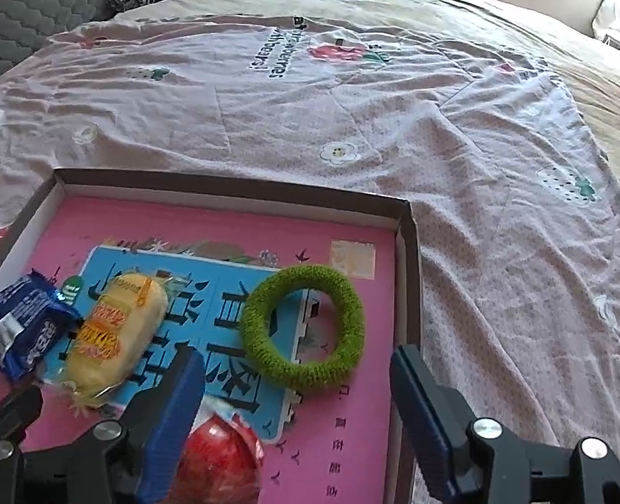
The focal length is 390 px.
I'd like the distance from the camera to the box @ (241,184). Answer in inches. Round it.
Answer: 11in.
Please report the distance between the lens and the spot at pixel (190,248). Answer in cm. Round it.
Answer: Depth: 27cm.
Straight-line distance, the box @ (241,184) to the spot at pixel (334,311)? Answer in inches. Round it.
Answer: Looks like 5in.
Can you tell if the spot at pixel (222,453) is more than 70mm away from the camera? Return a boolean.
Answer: true
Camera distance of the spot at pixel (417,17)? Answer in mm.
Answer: Maybe 714mm.
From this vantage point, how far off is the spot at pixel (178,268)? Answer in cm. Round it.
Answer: Approximately 26cm.
